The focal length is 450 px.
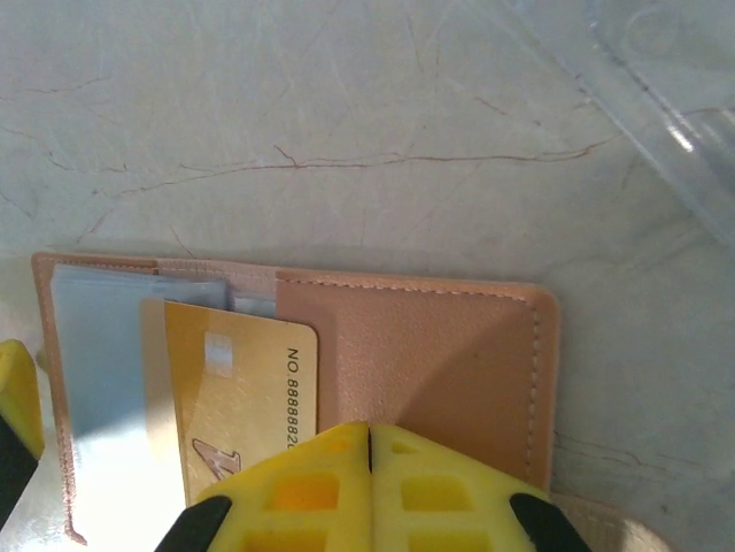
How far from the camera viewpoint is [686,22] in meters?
0.07

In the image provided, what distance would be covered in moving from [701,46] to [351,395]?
8.8 cm

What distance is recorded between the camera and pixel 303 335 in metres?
0.10

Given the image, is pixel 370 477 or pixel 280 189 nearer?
pixel 370 477

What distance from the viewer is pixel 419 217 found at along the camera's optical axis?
0.09m

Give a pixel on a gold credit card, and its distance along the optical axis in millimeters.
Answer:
(236, 392), 115 millimeters

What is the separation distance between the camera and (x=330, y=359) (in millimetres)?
103

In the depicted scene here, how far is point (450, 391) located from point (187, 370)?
0.07 meters

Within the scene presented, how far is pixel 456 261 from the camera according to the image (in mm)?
90

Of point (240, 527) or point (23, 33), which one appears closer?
point (240, 527)

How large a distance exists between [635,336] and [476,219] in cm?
3.4

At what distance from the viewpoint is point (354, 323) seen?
0.325 ft

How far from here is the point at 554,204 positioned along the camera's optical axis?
80mm

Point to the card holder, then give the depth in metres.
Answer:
(424,355), 0.093 metres

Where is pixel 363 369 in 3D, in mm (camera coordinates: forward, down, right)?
(99, 20, 0)

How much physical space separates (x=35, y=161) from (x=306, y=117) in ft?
0.36

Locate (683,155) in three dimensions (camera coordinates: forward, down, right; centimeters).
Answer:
(7.1, -1.9, 5.1)

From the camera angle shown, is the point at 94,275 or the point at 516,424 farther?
the point at 94,275

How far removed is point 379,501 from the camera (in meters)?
0.06
